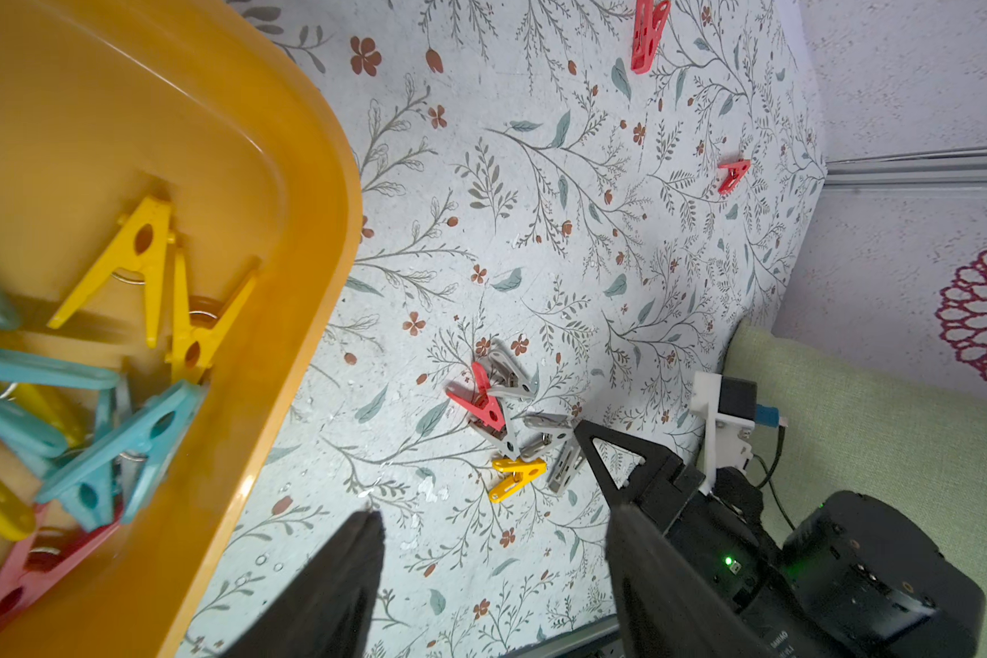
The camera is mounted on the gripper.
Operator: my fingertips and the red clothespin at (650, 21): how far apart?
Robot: About 35 centimeters.
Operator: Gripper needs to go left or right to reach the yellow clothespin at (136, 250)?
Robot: Left.
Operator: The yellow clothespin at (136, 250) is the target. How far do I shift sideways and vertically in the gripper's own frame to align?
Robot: Left: 14 centimeters, up: 4 centimeters.
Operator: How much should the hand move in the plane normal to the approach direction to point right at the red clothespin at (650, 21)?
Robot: Right: 11 centimeters, up: 15 centimeters.
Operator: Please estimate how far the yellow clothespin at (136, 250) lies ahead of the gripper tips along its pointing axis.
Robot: About 8 centimeters.
